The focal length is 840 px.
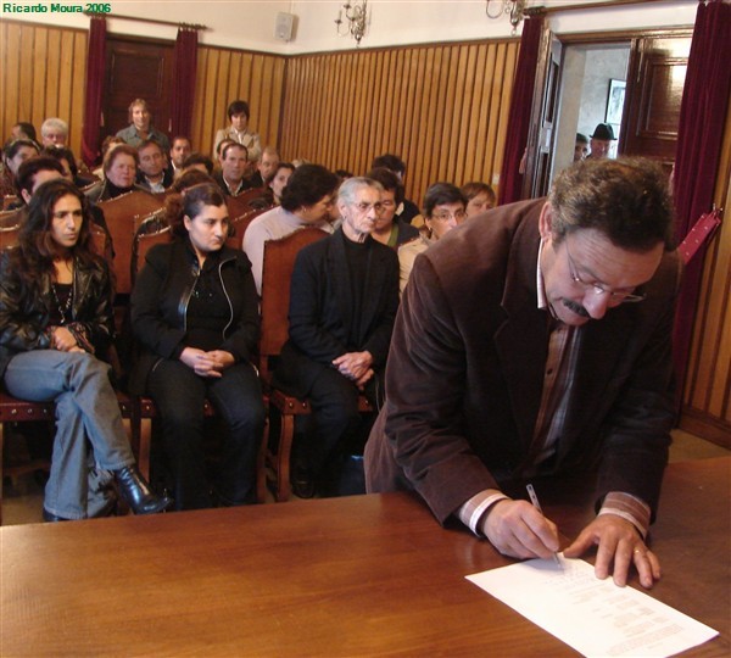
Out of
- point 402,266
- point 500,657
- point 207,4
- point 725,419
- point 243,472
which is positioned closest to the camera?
point 500,657

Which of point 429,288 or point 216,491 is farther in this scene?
point 216,491

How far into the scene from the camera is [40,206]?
3.34m

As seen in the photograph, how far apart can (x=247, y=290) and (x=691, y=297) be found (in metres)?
3.07

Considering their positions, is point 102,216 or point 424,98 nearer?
point 102,216

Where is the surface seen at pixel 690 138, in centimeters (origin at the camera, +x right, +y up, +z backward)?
(206, 121, -533)

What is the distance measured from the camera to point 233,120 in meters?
9.81

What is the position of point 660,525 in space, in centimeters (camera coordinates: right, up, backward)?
(59, -40, -168)

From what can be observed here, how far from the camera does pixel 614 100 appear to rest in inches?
334

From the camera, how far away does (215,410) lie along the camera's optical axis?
343 centimetres

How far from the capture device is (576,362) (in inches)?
66.9

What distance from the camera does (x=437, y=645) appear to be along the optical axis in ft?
3.77

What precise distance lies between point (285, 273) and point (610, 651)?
2.90 metres

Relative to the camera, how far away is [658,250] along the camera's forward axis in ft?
4.53

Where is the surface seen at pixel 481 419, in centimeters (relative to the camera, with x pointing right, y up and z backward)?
(24, -18, -170)

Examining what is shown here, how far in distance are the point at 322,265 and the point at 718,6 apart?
321 cm

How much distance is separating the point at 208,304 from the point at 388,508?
2182mm

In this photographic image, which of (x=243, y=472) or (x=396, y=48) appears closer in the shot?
(x=243, y=472)

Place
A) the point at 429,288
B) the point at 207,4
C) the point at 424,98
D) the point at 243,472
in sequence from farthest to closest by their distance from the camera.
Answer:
the point at 207,4 > the point at 424,98 > the point at 243,472 > the point at 429,288

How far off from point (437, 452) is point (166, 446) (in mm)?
1904

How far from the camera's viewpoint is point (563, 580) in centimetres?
140

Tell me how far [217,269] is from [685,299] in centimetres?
320

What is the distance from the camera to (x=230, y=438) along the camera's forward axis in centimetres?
342
